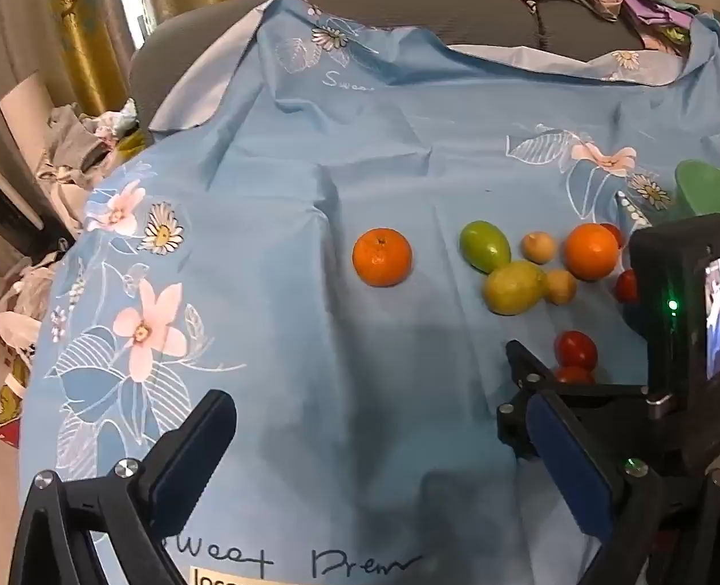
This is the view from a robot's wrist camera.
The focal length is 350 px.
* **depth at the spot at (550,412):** 8.9 cm
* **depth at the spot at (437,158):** 31.4 cm
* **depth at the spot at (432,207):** 30.3 cm
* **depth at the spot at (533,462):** 14.0 cm
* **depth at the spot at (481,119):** 39.3 cm
